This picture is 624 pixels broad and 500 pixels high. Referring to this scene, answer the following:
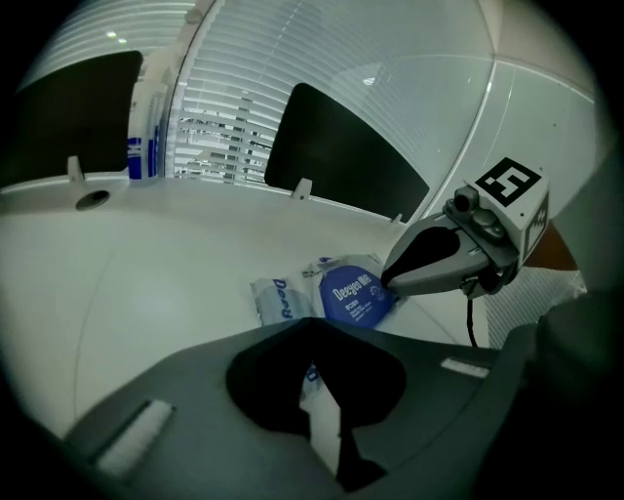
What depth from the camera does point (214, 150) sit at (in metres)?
0.24

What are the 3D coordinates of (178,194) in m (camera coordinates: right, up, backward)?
(-0.236, 0.093, -0.199)

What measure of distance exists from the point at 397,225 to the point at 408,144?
0.36m

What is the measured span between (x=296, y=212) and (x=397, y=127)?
45.0 centimetres

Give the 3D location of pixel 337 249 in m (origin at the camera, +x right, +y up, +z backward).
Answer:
(0.043, -0.003, -0.245)

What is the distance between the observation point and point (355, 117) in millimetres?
282

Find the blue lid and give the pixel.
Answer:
(353, 296)

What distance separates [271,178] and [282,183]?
0.093ft

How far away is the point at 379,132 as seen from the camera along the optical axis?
14.09 inches

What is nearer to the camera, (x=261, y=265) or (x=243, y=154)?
(x=261, y=265)

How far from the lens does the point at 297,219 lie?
10.99 inches

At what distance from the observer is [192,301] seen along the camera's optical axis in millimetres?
96

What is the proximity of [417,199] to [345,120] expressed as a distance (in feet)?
1.89

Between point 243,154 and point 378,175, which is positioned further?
point 378,175

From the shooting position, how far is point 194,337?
7.7cm

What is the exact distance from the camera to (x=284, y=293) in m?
0.13

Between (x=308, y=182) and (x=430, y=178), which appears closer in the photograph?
(x=308, y=182)

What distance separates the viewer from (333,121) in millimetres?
274
